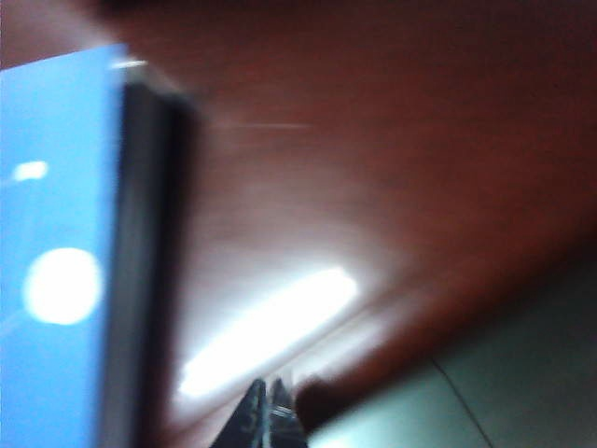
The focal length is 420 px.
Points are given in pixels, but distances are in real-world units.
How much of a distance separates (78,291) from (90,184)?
0.034 m

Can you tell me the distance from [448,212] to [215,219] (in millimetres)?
73

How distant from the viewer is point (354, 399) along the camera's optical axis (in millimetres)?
111

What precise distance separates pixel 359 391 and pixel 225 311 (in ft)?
0.149

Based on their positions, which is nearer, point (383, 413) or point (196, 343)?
point (383, 413)

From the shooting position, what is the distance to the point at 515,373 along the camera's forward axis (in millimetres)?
102

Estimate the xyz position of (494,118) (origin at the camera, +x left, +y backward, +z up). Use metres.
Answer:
(-0.054, -0.120, 0.030)

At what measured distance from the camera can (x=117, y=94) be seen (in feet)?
0.473

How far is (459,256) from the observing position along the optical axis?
0.113m

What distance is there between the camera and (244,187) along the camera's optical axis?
14.0cm

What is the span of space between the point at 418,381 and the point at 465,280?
0.093 ft

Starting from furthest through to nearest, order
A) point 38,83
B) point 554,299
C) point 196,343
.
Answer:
point 38,83
point 196,343
point 554,299

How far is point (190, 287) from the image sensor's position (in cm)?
13.5

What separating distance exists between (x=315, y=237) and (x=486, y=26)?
0.270 ft

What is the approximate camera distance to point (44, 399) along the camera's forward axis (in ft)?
0.410

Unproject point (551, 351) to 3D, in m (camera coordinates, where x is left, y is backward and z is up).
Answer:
(-0.059, -0.101, -0.031)

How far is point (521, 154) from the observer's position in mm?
115

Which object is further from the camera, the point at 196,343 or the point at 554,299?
the point at 196,343

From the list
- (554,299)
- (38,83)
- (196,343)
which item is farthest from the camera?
(38,83)

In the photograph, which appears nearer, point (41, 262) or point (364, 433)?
point (364, 433)

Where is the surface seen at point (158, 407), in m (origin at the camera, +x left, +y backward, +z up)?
(0.043, -0.126, -0.055)

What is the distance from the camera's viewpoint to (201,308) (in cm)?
13.1

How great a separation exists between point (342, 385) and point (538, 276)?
0.057 meters
